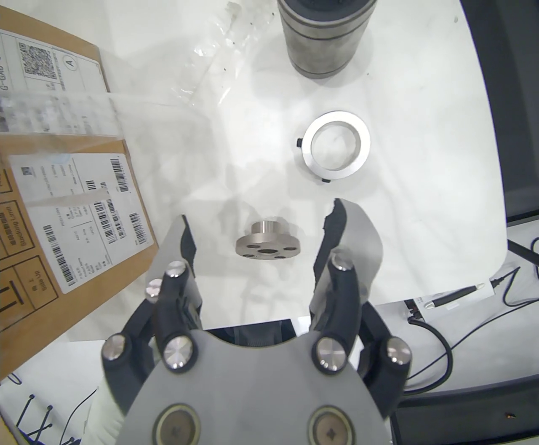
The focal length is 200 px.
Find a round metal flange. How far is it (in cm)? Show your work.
Position in the image: (347, 119)
Endpoints: (303, 156), (369, 134)
Size in pixels = √((369 − 303)² + (156 − 134)²) = 70 px
True size ≈ 5.0 cm
Depth = focal length × true size ÷ size in pixels = 200 × 5.0 ÷ 70 = 14.3 cm
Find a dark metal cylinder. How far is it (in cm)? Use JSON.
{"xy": [322, 31], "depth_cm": 9.0}
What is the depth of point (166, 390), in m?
0.049
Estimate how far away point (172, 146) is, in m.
0.195
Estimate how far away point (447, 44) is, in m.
0.120
